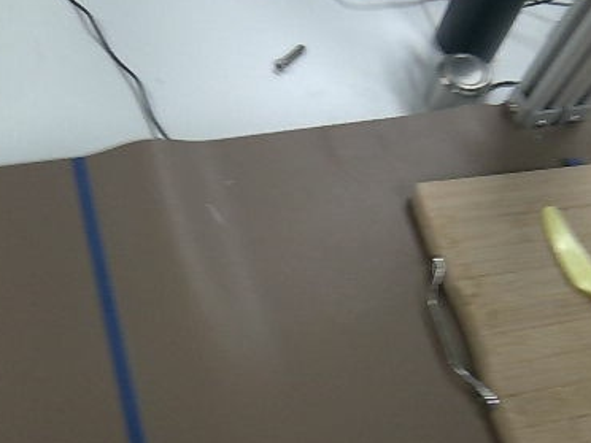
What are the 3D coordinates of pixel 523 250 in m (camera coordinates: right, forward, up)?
(0.163, 0.530, -0.021)

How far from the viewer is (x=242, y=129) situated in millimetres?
712

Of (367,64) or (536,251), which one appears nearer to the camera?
(536,251)

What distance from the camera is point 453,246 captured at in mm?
531

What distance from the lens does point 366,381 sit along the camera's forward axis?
1.584 feet

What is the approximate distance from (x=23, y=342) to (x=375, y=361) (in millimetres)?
239

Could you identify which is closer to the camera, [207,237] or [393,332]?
[393,332]

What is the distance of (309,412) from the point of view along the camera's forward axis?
18.64 inches

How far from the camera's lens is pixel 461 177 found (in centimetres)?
56.3

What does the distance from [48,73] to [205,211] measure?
30.8 cm

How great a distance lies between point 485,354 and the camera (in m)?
0.49

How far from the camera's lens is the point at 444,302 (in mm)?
512

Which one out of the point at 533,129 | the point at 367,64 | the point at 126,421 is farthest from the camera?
the point at 367,64

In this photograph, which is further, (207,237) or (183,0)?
(183,0)

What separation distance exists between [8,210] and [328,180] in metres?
0.24

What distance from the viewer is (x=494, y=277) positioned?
1.706ft

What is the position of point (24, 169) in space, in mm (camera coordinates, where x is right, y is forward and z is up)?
(-208, 567, 40)

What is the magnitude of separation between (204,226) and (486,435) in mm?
243

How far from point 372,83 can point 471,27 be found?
10.6 centimetres

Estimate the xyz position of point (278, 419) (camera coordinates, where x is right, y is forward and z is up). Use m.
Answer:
(-0.011, 0.470, -0.128)

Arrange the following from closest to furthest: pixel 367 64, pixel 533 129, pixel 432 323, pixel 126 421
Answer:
1. pixel 126 421
2. pixel 432 323
3. pixel 533 129
4. pixel 367 64

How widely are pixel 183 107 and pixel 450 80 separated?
256mm

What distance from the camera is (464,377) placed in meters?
0.48
